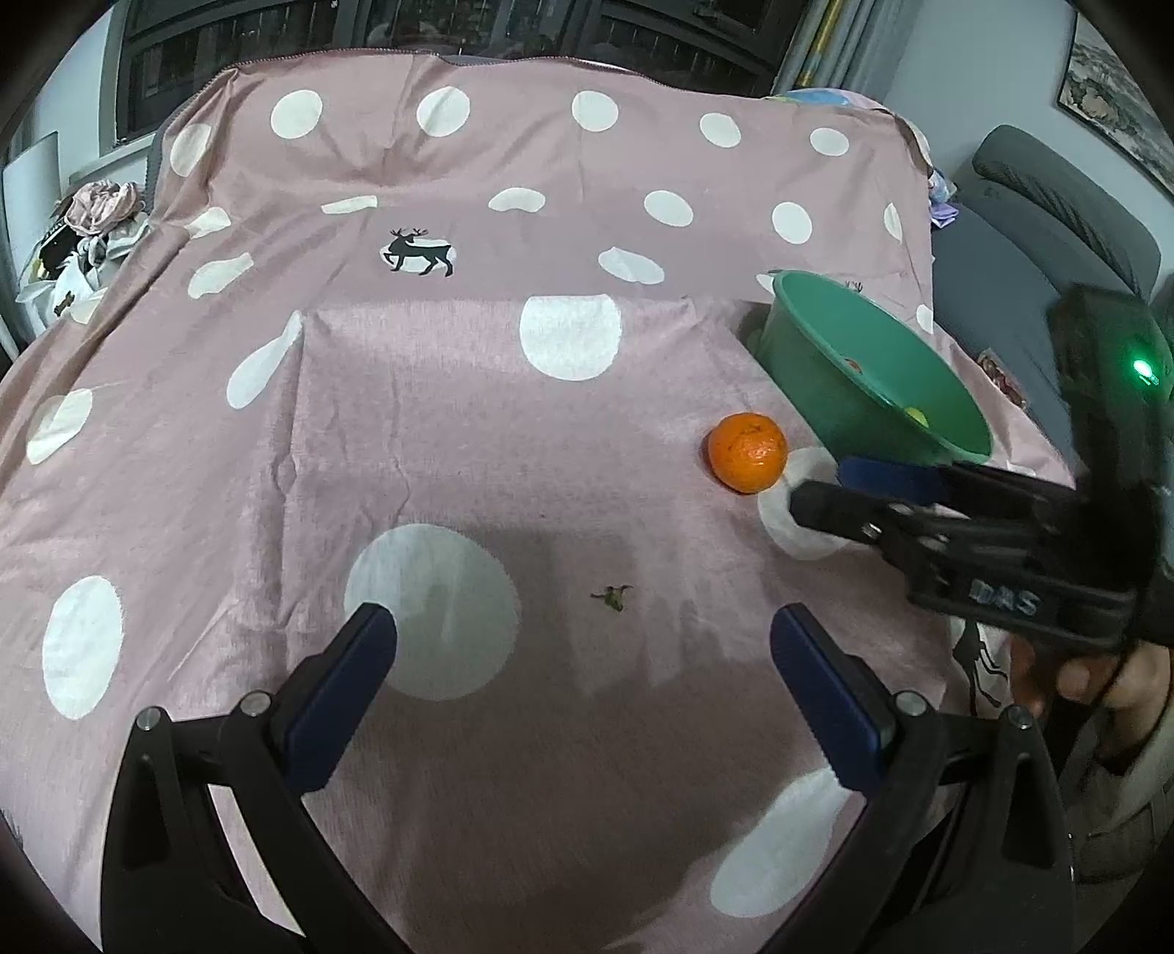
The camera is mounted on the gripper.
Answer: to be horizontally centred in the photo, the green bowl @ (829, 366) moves left.
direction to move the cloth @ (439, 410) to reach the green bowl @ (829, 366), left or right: right
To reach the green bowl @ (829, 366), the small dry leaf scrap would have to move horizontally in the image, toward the right.
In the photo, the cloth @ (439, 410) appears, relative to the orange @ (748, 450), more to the left.
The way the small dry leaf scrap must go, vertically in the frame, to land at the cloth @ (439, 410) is up.
